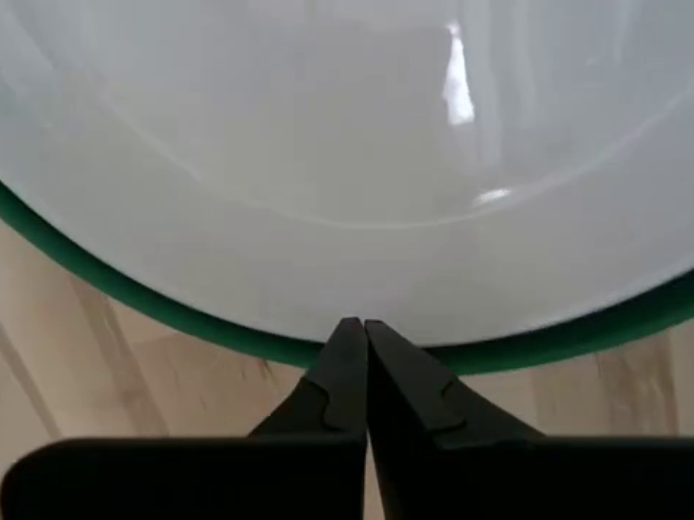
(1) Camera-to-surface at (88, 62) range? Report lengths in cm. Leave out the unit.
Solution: 12.4
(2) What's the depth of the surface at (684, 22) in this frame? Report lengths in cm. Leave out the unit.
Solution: 11.7
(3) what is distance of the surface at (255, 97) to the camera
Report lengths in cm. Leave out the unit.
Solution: 12.6
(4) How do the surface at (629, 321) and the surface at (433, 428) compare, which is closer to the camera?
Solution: surface at (433, 428)
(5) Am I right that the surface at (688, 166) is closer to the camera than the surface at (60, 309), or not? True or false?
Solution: true
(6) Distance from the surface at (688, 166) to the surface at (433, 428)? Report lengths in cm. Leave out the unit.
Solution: 10.6
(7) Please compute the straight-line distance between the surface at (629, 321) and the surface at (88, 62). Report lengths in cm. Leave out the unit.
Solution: 16.1
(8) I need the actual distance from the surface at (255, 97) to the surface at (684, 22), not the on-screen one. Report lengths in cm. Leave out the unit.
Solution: 10.8
